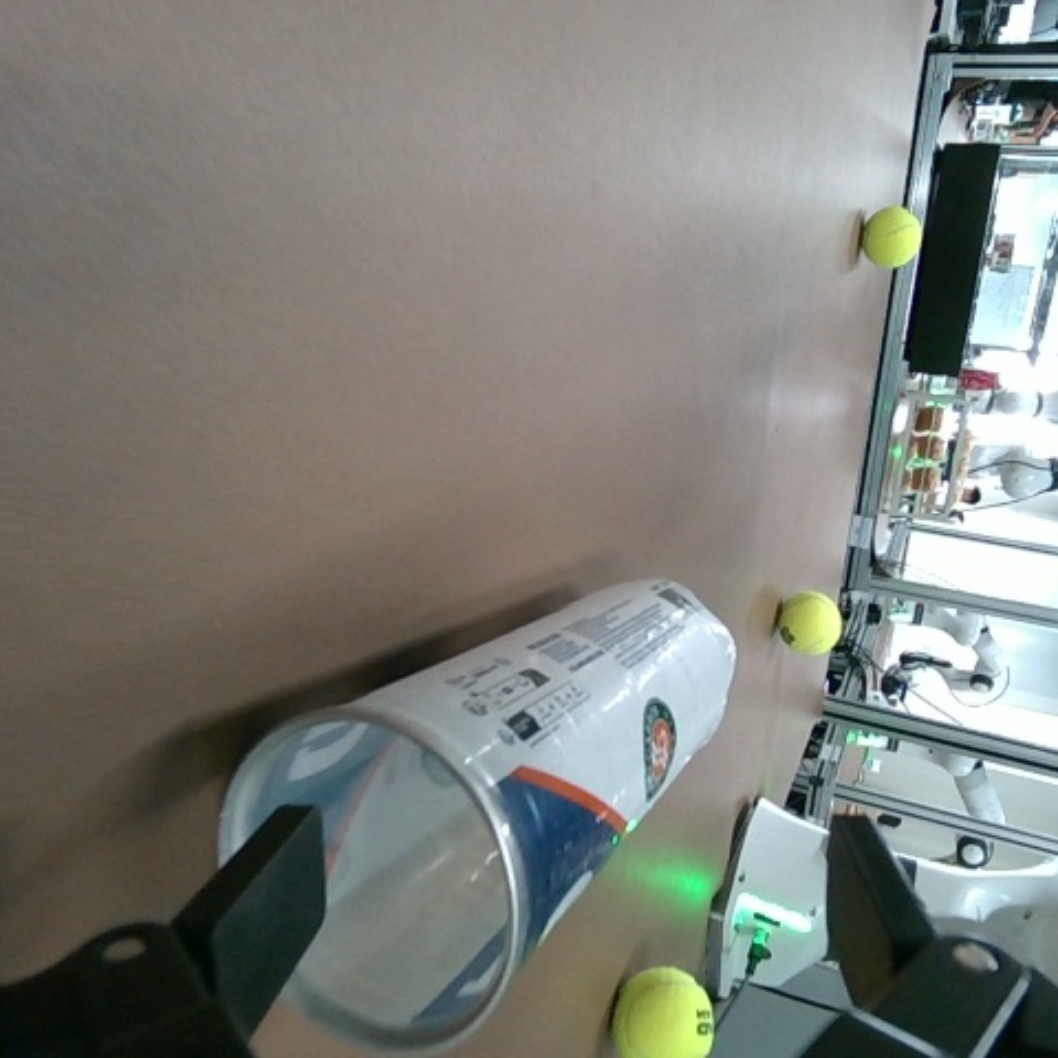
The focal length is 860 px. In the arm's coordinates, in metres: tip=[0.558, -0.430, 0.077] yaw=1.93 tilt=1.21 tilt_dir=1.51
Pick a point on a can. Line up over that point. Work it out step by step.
Can: pixel (583, 706)
Going straight down, the gripper lands at: (269, 763)
Error right in the image ≈ 0.057 m
Error up in the image ≈ -0.013 m (measured parallel to the ground, though from here the point appears above the landing spot)
Image right, in the arm's axes = (cos(yaw), sin(yaw)) = (cos(1.93), sin(1.93)) = (-0.352, 0.936)
Image up, in the arm's axes = (-sin(yaw), cos(yaw)) = (-0.936, -0.352)
Move = error right × image right + error up × image up = 0.057 × (-0.352, 0.936) + (-0.013) × (-0.936, -0.352) = (-0.008, 0.058) m
Target = tip + move = (0.558, -0.430) + (-0.008, 0.058) = (0.550, -0.372) m
Length of the move = √((-0.008)² + 0.058²) = 0.059 m
Lined up to begin with (within 0.02 m)? 0.059 ≥ 0.02, so no
